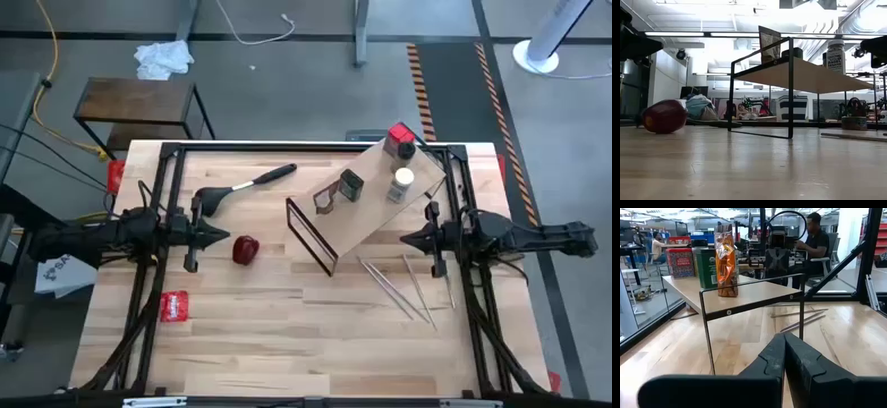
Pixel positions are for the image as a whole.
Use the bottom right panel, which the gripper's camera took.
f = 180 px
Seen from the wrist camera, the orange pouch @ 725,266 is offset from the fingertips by 8 cm to the left.
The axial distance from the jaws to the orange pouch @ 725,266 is 22 cm.
